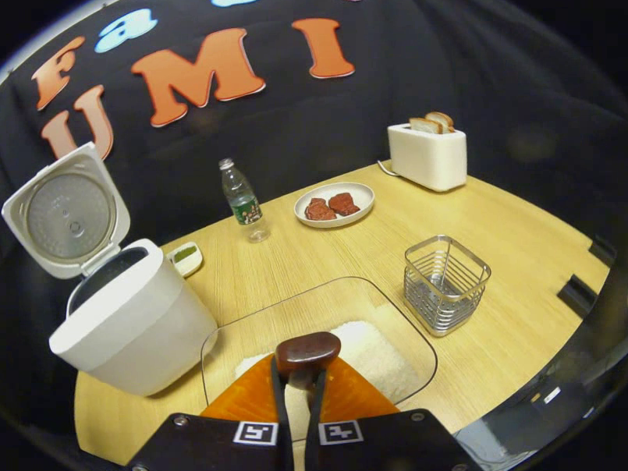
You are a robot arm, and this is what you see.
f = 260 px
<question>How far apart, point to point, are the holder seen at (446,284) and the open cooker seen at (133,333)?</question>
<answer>~15.7 inches</answer>
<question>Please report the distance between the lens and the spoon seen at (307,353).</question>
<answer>~4.3 inches</answer>
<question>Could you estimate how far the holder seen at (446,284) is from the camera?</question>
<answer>~11.9 inches</answer>
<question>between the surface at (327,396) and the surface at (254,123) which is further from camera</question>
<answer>the surface at (254,123)</answer>
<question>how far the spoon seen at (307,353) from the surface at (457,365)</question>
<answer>~8.5 inches</answer>
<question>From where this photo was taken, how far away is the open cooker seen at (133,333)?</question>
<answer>~8.0 inches</answer>
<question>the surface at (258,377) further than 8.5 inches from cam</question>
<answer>no</answer>
